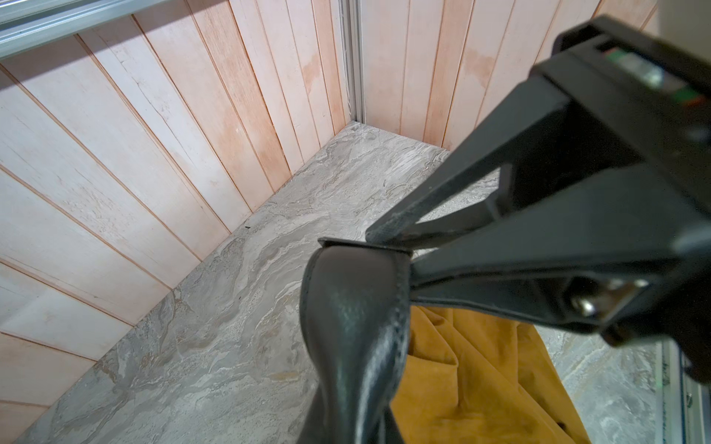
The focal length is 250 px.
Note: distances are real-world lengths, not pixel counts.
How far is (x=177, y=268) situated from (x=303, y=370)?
11.68 inches

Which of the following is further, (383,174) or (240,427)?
(383,174)

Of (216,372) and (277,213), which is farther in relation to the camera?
(277,213)

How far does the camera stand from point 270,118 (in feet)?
1.659

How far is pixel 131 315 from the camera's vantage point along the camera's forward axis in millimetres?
422

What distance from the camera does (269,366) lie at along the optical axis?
1.237 ft

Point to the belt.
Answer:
(358, 326)

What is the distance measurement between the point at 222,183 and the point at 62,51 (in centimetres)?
23.9

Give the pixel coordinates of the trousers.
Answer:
(473, 384)

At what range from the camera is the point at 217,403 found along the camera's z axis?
1.170 feet

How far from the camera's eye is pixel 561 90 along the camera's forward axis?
0.079m

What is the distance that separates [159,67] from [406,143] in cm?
51.1

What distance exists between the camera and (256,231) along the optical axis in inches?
20.71

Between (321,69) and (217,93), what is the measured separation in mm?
258

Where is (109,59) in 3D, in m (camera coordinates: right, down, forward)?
(-0.285, -0.188, 0.297)

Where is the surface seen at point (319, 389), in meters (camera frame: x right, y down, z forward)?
(-0.008, 0.042, 0.068)

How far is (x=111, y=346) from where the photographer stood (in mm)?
414

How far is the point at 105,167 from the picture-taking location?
1.078 feet

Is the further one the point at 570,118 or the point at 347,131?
the point at 347,131
